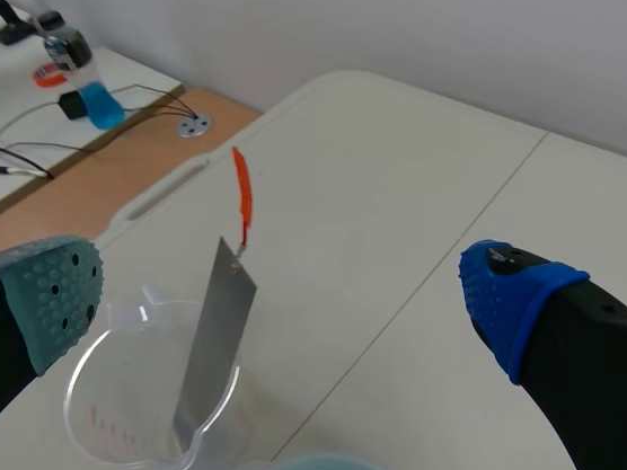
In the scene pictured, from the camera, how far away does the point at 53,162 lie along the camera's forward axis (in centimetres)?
87.3

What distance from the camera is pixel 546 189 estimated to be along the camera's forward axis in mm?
402

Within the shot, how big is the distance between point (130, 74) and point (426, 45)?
77.6 cm

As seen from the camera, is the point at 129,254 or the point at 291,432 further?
the point at 129,254

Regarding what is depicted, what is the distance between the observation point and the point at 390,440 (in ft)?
0.942

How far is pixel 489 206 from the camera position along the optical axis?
1.312 ft

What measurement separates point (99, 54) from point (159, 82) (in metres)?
0.270

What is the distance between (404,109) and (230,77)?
20.05 inches

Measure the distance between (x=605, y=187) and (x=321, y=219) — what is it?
0.260m

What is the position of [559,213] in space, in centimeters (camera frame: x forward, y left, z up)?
(38.3, -21.8, 1.9)

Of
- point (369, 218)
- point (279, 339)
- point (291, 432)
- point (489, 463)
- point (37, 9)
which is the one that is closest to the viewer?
point (489, 463)

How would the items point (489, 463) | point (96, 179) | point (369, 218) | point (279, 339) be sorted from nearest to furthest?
point (489, 463) → point (279, 339) → point (369, 218) → point (96, 179)

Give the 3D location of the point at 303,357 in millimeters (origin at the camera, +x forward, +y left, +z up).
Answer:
(333, 7, -93)

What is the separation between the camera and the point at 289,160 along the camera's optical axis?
1.559 feet

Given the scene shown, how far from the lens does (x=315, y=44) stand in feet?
2.258

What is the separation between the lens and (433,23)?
534 millimetres

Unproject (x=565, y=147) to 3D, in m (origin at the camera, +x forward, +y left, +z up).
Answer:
(0.431, -0.250, 0.087)

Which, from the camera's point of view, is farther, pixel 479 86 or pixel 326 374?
pixel 479 86

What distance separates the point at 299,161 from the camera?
0.472 meters

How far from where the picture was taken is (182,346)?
351 millimetres

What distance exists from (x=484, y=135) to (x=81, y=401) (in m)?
0.441

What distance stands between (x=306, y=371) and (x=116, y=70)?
1019 millimetres

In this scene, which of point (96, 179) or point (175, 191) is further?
point (96, 179)
